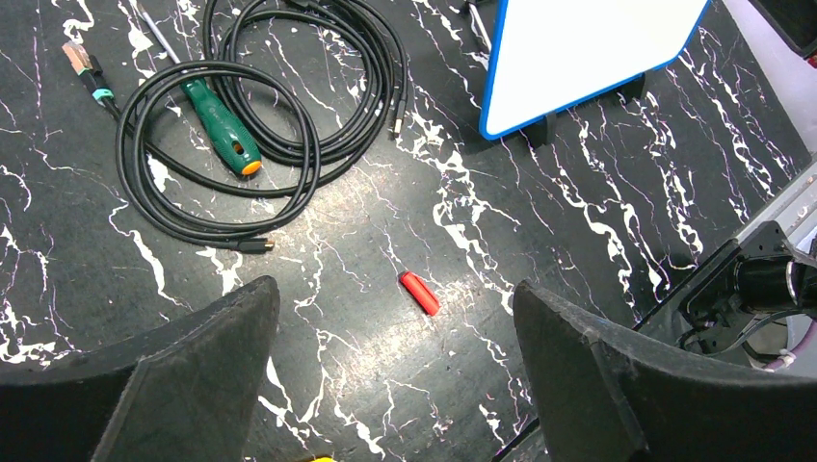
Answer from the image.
How big is the gap between the gripper tips and the whiteboard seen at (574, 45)?
A) 99.9 cm
B) 56.1 cm
C) 31.5 cm
D) 17.7 cm
C
Looking at the image, is the green-handled screwdriver situated on the gripper's left or right?
A) right
B) left
B
How far ahead of your fingertips is the green-handled screwdriver, counting only the way the gripper faces?
A) 16.9 cm
B) 34.4 cm
C) 70.3 cm
A
